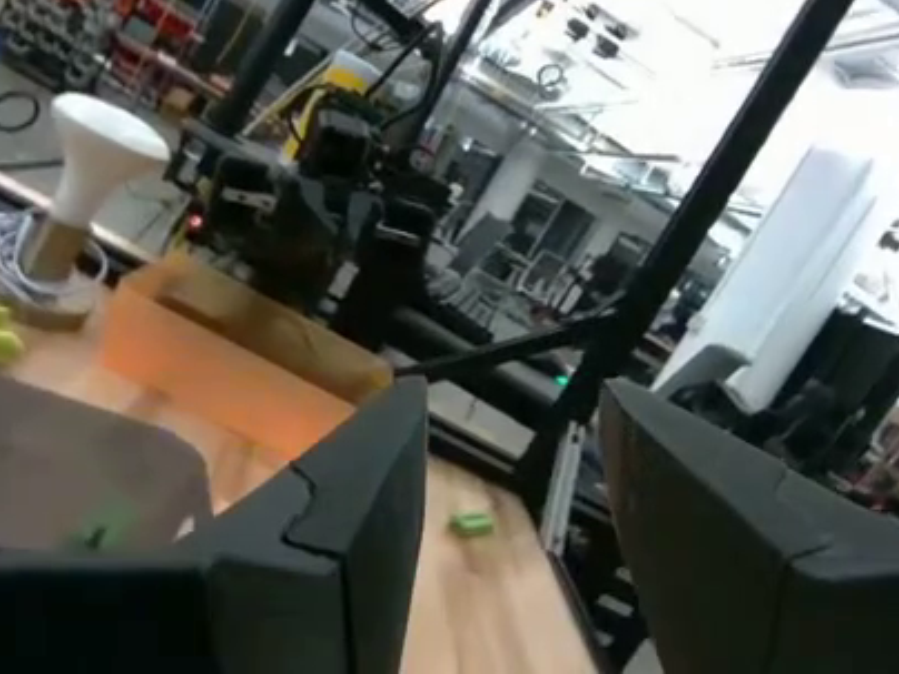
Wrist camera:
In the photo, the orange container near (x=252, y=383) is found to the left of the gripper.
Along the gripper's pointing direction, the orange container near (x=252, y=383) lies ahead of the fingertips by 34cm.
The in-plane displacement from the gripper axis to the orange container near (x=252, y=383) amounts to 15cm left and 18cm down.
